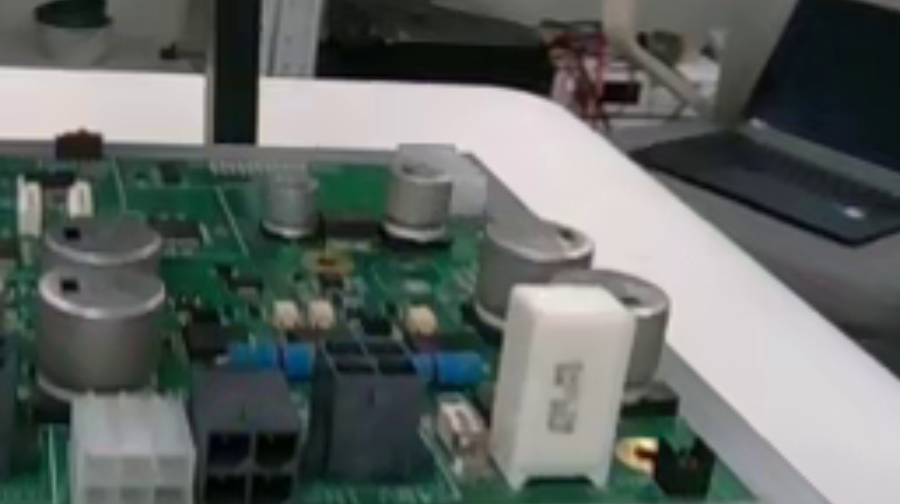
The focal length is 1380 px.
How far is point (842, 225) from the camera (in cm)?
150.5
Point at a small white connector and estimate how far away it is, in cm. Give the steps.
Pixel: (117, 453)
Edges: (70, 459), (193, 452)
Span in the image = sqrt((193 - 70)^2 + (459 - 452)^2) = 123 px
Actual span: about 1.5 cm
Depth = focal length * actual span / span in the image = 1380 * 1.5 / 123 = 16.8 cm
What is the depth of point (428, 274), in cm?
24.7
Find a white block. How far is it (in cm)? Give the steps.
Pixel: (565, 365)
Edges: (546, 476), (577, 289)
Span in the image = sqrt((577 - 546)^2 + (476 - 289)^2) = 190 px
Actual span: about 2.5 cm
Depth = focal length * actual span / span in the image = 1380 * 2.5 / 190 = 18.2 cm
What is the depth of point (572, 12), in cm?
303.8
